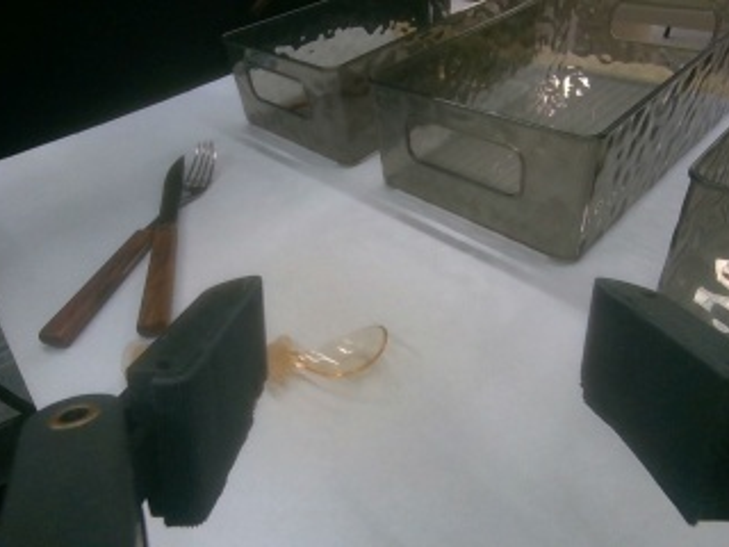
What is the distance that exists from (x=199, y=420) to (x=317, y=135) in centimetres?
34.5

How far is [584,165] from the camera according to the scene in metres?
0.230

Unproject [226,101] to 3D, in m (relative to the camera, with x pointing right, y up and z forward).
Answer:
(-0.143, 0.179, 0.517)

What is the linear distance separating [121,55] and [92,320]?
2.808 ft

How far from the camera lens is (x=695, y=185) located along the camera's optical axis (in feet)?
0.614

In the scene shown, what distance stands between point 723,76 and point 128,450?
1.305ft

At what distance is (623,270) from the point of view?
263 mm

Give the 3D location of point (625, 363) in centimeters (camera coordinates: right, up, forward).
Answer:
(4.6, -1.6, 8.5)

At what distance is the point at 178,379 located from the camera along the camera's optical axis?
0.064 m

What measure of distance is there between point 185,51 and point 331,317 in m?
0.921

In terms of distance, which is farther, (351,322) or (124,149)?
(124,149)

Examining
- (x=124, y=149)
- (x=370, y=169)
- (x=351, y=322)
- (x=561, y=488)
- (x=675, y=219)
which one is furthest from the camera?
(x=124, y=149)

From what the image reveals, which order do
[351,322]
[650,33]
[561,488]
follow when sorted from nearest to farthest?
1. [561,488]
2. [351,322]
3. [650,33]

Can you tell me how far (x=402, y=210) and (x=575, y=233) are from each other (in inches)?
4.54

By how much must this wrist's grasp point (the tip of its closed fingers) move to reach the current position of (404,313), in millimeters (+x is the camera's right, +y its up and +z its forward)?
(9, -14, 149)

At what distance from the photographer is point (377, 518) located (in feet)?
0.606

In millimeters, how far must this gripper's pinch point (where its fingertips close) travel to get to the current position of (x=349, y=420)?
122

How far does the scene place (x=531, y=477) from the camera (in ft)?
0.616

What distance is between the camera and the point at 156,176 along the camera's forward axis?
414 mm

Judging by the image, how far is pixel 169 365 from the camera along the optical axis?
67 millimetres

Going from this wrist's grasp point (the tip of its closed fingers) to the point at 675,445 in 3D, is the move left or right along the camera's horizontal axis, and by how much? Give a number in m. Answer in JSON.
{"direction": "right", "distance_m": 0.035}

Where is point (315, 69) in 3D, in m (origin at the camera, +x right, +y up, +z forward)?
(-0.033, 0.140, 0.341)

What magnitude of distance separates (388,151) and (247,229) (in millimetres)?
109

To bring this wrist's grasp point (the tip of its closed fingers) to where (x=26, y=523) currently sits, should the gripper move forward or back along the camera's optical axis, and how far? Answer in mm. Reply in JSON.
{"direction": "back", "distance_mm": 65}

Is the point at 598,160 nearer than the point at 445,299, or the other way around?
the point at 598,160

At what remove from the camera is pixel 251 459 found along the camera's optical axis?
21.0cm

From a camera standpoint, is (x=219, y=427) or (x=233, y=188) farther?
(x=233, y=188)
